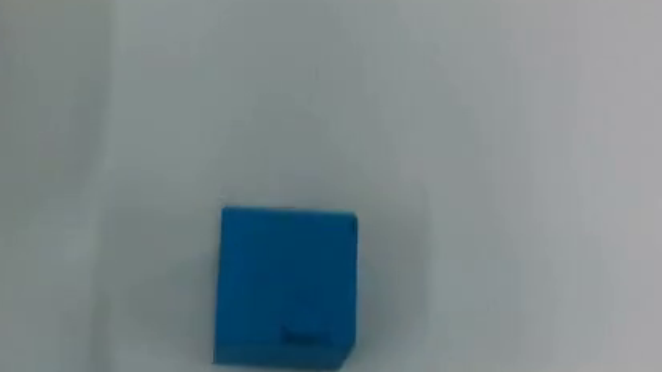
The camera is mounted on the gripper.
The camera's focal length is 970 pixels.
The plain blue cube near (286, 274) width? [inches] That'd be about 1.9 inches.
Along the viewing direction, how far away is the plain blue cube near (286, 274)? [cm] Depth: 34.5 centimeters.
